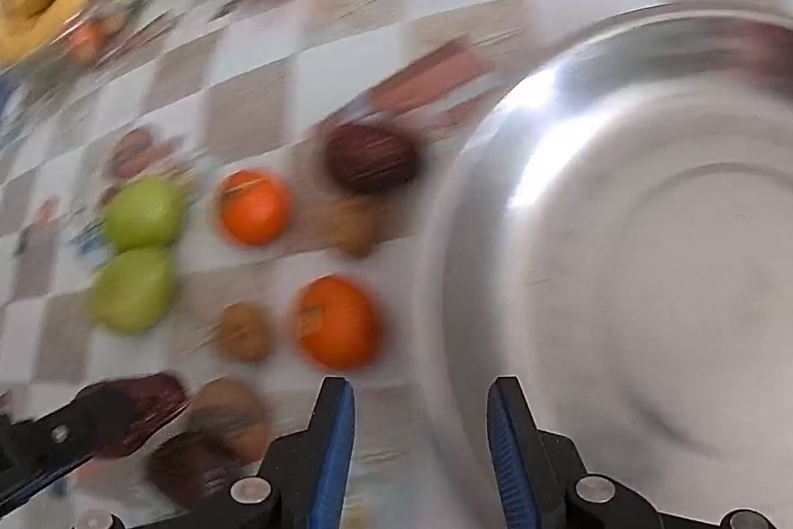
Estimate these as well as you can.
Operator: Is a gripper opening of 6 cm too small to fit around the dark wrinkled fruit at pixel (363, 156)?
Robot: No
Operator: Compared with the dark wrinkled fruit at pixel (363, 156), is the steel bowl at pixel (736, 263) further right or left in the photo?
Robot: Right
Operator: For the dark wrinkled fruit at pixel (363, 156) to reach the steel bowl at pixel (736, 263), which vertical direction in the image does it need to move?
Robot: Down
